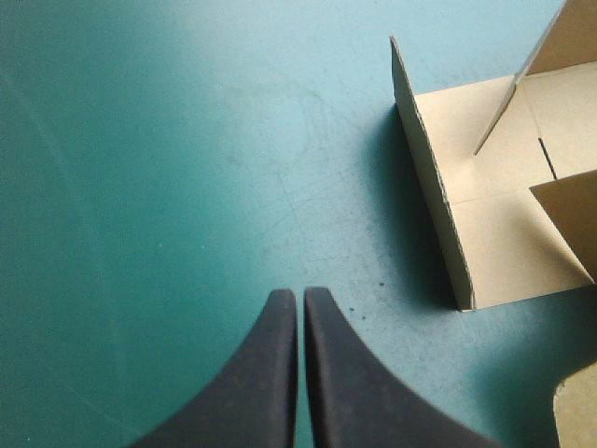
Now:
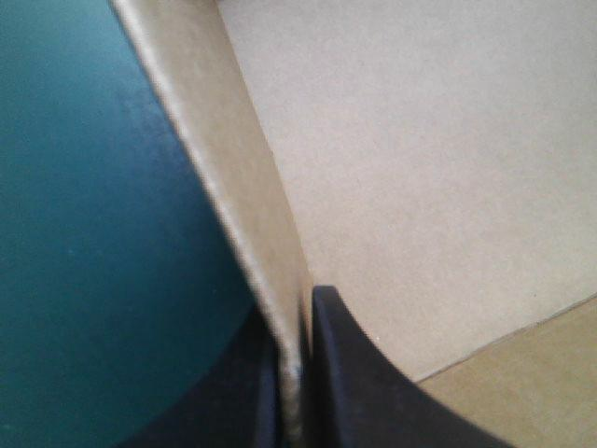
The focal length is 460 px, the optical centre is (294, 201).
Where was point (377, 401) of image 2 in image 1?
on the gripper
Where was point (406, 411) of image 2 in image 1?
on the gripper
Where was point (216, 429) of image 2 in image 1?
on the gripper
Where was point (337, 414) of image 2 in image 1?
on the gripper
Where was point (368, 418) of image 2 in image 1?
on the gripper
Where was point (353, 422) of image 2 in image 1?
on the gripper
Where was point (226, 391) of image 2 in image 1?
on the gripper
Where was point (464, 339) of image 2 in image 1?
out of view
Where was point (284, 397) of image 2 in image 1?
on the gripper
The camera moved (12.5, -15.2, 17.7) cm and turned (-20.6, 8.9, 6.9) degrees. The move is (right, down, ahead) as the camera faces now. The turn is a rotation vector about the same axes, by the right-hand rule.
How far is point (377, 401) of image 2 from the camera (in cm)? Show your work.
In image 1: it moves with the camera, so can't triangulate
Depth ≈ 6.9 cm
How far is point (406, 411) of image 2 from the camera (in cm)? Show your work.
In image 1: it moves with the camera, so can't triangulate
Depth ≈ 6.6 cm
